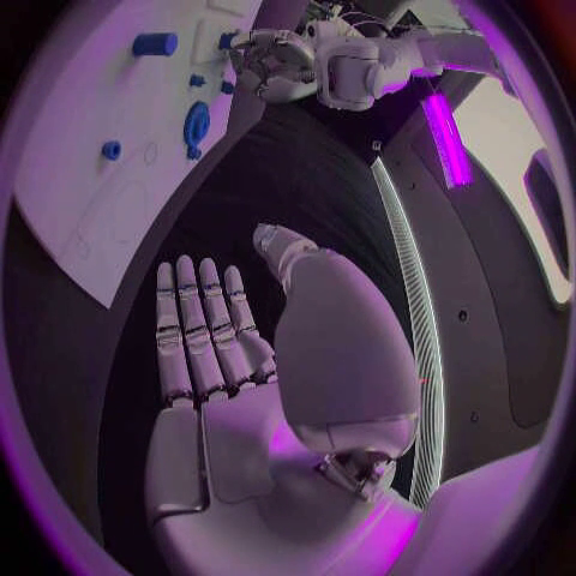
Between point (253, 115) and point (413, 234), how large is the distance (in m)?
1.874

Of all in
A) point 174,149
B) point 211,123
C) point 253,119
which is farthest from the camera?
point 253,119

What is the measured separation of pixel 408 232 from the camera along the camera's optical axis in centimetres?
151.1

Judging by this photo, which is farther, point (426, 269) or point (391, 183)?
point (391, 183)

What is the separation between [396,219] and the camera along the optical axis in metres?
1.709

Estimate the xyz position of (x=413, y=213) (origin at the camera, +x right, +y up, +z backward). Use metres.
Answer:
(1.585, 0.730, -1.523)

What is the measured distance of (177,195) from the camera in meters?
0.251

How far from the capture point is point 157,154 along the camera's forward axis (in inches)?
5.58

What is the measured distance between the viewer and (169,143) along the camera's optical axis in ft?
0.507

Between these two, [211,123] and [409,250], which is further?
[409,250]

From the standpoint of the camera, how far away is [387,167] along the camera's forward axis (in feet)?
7.125

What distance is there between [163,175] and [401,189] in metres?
2.648

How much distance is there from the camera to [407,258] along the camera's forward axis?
1430 mm

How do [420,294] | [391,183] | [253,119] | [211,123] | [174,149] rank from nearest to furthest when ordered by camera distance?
[174,149], [211,123], [253,119], [420,294], [391,183]

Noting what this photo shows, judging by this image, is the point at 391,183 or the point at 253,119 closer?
the point at 253,119

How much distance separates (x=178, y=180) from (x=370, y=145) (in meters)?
3.557

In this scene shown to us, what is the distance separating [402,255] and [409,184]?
0.964 m

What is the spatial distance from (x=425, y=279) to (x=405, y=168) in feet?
5.110

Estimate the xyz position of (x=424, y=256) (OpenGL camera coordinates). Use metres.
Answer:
(1.445, 0.259, -1.284)

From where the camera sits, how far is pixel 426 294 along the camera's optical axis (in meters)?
1.146

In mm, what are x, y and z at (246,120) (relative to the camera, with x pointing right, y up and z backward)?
(-125, 458, -435)

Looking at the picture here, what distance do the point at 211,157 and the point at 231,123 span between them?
0.321ft

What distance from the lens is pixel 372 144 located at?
94.99 inches
